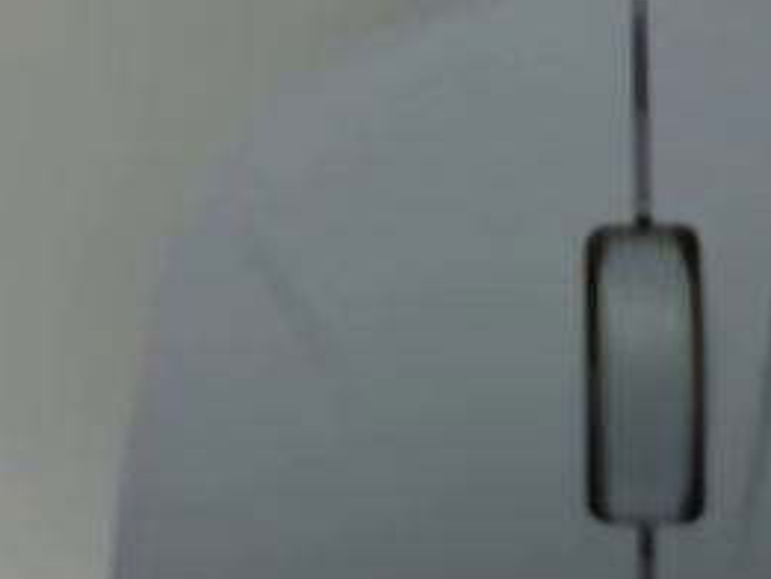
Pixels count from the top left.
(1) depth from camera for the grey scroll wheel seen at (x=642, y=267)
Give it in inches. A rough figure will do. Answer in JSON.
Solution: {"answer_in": 4}
